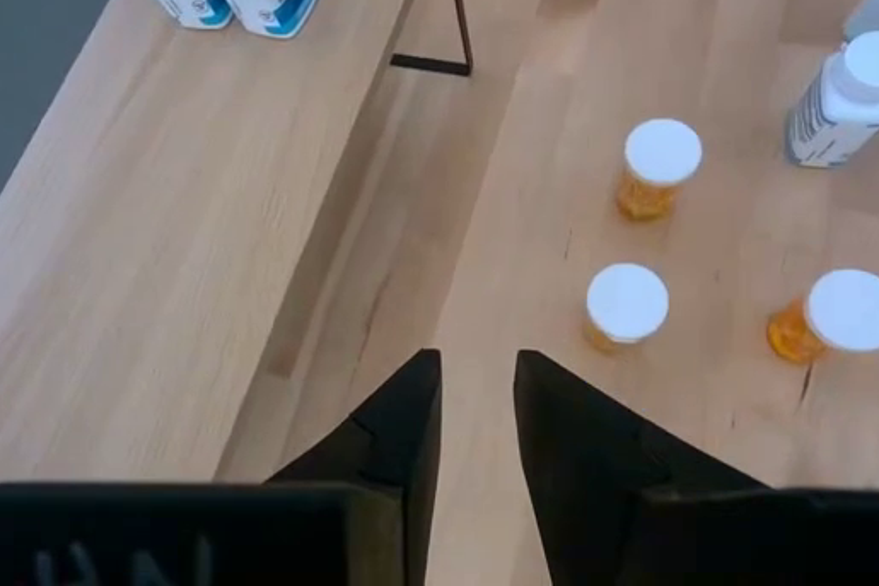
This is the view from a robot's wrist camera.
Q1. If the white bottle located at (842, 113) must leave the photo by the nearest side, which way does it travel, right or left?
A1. Right.

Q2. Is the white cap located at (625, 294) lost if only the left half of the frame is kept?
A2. Yes.

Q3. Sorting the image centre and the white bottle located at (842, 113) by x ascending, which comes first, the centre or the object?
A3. The centre.

